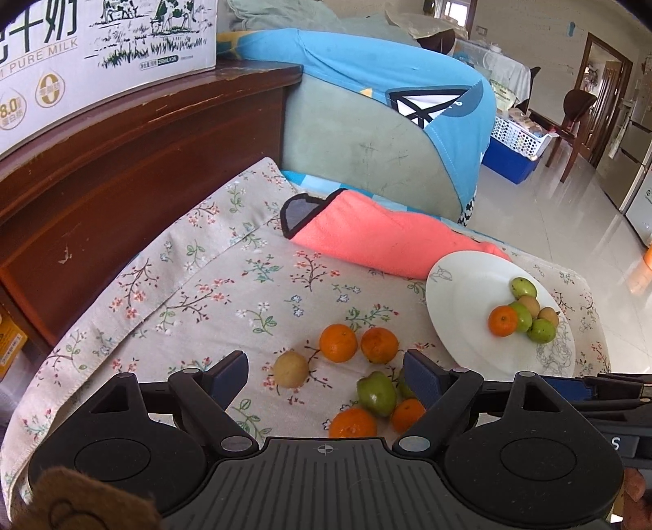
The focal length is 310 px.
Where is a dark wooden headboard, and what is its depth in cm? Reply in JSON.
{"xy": [91, 190], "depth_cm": 19.2}
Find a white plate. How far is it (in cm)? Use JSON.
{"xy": [467, 284], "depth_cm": 32.4}
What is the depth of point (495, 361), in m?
0.257
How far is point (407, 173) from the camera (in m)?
0.433
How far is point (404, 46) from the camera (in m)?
0.323
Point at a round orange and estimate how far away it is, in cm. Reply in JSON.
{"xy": [338, 343], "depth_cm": 23.6}
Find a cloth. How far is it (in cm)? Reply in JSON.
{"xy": [347, 227], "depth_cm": 33.9}
